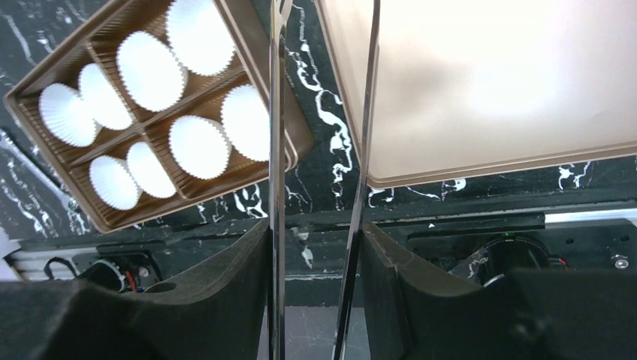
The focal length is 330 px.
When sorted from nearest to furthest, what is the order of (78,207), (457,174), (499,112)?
(499,112) < (457,174) < (78,207)

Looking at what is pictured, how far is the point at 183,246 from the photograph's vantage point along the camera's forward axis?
0.494 metres

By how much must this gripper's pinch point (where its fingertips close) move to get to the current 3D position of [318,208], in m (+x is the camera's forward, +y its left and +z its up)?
(0.234, -0.001, -0.011)

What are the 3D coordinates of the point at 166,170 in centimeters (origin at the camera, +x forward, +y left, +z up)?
(36.6, 17.2, 1.4)

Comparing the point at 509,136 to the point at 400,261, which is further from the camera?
the point at 509,136

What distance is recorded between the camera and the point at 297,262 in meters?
0.432

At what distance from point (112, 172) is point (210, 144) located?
16.7cm

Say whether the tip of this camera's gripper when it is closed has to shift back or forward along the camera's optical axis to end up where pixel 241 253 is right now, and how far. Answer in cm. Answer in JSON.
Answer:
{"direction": "back", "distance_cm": 4.7}

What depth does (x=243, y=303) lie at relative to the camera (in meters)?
0.094

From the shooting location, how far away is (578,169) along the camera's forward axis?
0.280m

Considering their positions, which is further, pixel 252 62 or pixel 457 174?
pixel 457 174

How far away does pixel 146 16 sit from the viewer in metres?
0.314

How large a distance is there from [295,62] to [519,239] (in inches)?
10.66

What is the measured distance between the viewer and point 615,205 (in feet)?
0.940

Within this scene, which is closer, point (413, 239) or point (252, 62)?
point (252, 62)

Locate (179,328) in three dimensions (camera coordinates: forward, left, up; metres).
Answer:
(0.053, 0.023, -0.024)

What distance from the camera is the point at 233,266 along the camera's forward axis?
0.297 feet

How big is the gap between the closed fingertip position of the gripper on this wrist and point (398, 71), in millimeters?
197

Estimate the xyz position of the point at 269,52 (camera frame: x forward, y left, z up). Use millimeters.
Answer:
(306, 47, 124)

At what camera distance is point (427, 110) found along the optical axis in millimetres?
296

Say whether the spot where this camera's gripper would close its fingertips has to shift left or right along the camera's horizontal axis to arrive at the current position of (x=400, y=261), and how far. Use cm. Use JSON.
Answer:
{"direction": "right", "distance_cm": 2.5}

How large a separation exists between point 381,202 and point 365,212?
0.024 metres

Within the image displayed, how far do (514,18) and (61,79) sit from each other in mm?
471

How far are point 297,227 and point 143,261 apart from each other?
29.8cm

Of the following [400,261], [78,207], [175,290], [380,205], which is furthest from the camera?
[78,207]

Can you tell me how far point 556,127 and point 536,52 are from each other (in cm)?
6.5

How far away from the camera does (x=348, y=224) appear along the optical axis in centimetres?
38.3
